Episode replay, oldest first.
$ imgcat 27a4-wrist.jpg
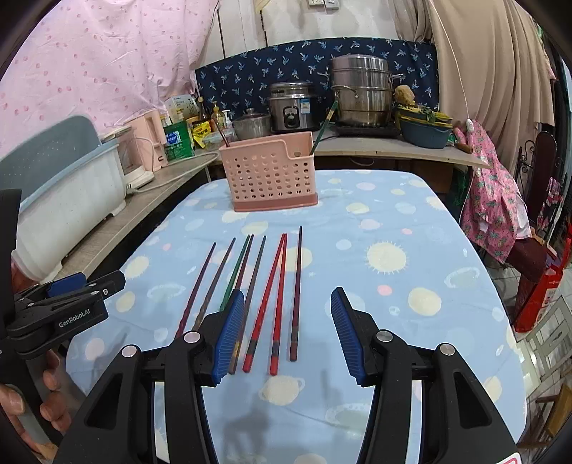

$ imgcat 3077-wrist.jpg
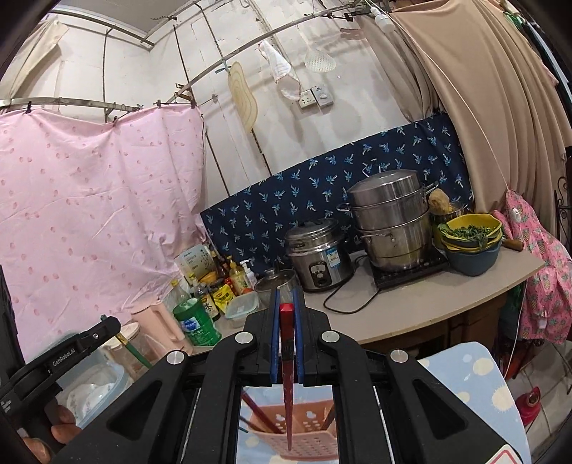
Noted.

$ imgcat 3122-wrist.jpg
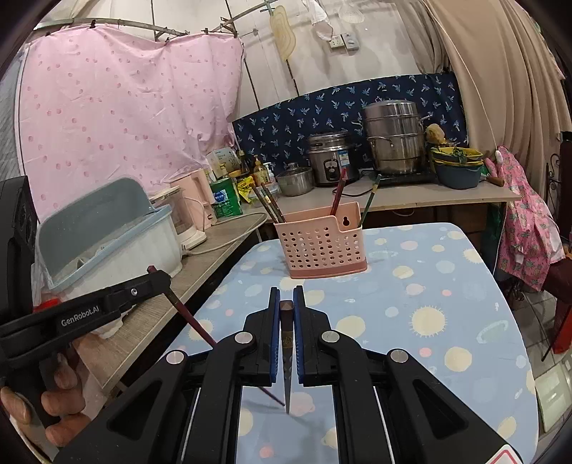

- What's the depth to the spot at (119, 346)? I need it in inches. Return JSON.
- {"value_in": 13.0}
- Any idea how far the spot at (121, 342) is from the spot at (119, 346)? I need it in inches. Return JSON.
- {"value_in": 0.5}
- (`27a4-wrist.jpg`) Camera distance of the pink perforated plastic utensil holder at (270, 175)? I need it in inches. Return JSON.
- {"value_in": 16.7}
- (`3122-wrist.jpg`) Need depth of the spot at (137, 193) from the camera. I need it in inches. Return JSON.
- {"value_in": 22.6}
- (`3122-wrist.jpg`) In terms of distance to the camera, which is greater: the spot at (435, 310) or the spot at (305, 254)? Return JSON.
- {"value": "spot at (305, 254)"}
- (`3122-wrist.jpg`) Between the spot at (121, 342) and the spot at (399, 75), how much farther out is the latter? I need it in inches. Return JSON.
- {"value_in": 20.2}
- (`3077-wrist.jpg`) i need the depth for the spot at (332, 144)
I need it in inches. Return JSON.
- {"value_in": 41.8}
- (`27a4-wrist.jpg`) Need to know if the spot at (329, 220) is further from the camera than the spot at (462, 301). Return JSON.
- {"value": true}
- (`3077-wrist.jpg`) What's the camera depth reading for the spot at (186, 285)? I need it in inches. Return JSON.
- {"value_in": 41.3}
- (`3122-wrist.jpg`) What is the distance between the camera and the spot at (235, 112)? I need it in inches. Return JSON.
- {"value_in": 52.1}
